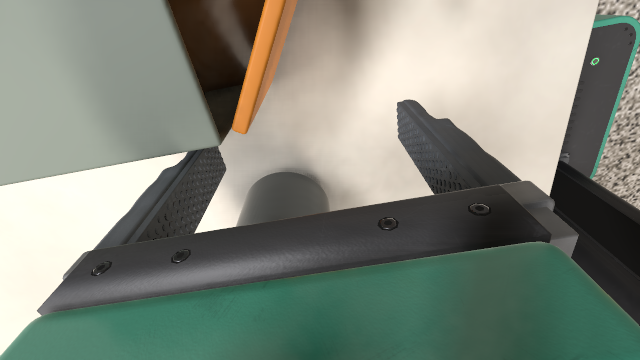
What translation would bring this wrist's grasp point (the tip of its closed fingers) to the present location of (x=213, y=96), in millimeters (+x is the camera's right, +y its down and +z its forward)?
(-73, -37, 43)

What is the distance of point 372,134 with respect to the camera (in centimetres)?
27.2

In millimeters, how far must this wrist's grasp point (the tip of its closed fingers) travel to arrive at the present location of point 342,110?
87

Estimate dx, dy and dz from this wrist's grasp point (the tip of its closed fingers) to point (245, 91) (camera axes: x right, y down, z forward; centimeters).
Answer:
(-2.7, -1.5, -4.5)

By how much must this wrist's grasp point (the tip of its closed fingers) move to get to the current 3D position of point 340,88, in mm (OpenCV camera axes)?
(25, -50, 66)

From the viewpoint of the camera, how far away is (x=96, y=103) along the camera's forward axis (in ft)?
0.43

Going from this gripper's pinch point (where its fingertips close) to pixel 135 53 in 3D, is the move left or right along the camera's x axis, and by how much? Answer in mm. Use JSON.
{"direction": "left", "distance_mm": 68}

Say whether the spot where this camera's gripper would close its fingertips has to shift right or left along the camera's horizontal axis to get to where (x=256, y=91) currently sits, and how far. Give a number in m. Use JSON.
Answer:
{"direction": "left", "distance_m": 0.022}

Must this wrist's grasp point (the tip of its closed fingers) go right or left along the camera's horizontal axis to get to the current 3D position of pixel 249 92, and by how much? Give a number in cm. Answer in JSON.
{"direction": "left", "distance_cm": 2.5}

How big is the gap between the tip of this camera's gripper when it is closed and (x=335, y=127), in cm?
8.9

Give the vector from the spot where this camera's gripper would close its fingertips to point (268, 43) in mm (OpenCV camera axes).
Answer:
(-14, -33, -55)

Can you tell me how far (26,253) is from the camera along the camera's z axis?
335 millimetres

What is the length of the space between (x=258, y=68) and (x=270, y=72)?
46 mm

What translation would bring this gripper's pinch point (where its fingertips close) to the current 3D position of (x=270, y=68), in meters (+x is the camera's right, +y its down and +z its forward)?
(-0.020, -0.036, -0.018)

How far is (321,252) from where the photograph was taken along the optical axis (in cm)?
6.5

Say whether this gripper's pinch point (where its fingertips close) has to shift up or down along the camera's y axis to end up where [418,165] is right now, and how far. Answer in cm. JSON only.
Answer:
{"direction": "down", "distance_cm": 1.9}

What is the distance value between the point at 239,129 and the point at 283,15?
0.183 ft

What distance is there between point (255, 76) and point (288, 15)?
0.06m

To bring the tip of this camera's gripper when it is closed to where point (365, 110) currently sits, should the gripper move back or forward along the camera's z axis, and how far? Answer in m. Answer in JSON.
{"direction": "forward", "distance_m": 0.076}

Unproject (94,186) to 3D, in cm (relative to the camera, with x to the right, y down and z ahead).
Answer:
(-22.1, 0.6, 29.2)
